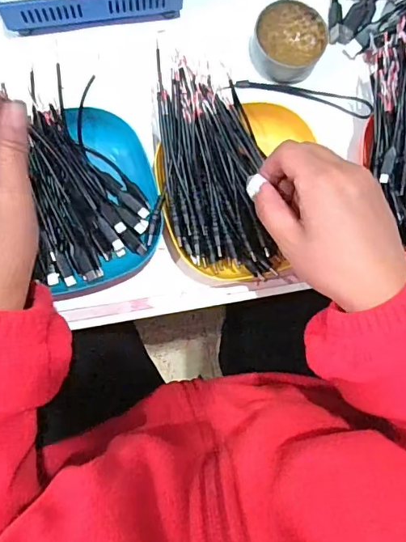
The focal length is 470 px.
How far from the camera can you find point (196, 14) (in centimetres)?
42.1

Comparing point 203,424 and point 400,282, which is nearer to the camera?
point 400,282

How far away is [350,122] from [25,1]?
0.290 m

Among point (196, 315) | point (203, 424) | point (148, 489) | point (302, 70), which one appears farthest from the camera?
point (196, 315)

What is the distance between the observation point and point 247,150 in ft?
1.241

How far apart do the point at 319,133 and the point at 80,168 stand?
0.219 m

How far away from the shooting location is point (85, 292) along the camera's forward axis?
0.373 meters

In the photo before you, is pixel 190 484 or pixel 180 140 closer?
pixel 190 484

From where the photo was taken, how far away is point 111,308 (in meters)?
0.384

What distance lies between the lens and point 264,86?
41.3cm

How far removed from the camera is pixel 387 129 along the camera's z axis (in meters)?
0.382

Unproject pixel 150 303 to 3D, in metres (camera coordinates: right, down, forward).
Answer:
(-0.043, 0.027, 0.391)

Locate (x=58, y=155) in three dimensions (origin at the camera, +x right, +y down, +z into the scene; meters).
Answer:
(-0.115, -0.092, 0.376)

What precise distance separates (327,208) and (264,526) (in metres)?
0.176

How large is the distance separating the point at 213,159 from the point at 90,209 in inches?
4.21

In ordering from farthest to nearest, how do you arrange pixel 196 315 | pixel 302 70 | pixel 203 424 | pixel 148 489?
pixel 196 315 → pixel 302 70 → pixel 203 424 → pixel 148 489

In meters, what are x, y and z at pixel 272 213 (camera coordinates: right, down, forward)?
(0.046, -0.039, 0.313)

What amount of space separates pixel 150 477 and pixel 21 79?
0.297m

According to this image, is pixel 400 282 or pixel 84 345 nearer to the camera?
pixel 400 282

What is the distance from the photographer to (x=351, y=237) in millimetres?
281

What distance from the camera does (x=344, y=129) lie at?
42.5 cm

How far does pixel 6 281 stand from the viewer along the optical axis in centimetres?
26.7

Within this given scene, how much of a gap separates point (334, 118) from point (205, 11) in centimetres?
15.2
